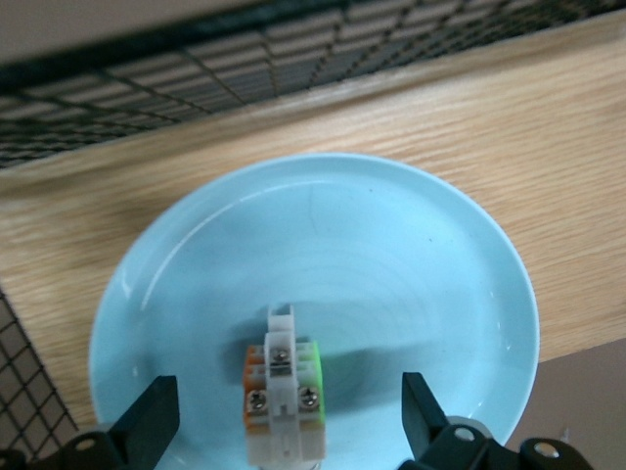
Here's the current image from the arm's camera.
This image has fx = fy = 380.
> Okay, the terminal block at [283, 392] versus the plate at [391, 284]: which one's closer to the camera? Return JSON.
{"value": "terminal block"}
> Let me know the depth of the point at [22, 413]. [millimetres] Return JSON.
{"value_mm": 165}
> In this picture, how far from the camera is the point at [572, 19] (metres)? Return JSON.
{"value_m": 0.139}
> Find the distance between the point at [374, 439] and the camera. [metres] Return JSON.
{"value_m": 0.188}
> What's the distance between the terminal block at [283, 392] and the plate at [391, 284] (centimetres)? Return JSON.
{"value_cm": 6.6}
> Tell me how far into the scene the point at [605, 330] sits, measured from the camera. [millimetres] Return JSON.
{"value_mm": 190}
